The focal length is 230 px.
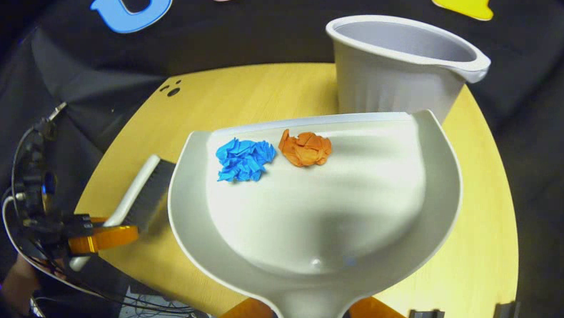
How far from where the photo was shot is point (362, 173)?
161 millimetres

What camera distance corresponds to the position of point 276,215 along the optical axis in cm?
16.2

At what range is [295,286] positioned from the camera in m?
0.116

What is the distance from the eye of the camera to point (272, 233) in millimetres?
155

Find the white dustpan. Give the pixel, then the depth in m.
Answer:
[316, 224], 0.151 m

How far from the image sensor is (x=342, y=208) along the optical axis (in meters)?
0.153

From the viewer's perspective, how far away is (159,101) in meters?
0.662

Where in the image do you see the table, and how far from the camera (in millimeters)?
(487, 224), 230 millimeters

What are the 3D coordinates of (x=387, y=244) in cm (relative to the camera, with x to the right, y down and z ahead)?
(6.9, 6.3, 12.8)

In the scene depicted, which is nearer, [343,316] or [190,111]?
[343,316]

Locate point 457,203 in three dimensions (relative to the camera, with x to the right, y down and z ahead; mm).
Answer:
(103, 26, 103)

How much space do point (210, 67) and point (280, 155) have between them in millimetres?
684

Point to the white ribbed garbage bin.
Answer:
(401, 71)

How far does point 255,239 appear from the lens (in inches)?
6.09

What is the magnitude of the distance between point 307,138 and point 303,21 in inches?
18.13

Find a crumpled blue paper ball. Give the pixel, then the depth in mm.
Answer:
[242,159], 187 mm

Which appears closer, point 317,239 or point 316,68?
point 317,239

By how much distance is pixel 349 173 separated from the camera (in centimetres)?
16.4

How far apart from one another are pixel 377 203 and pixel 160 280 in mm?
369

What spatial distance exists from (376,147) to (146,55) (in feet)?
2.806

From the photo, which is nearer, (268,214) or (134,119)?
(268,214)
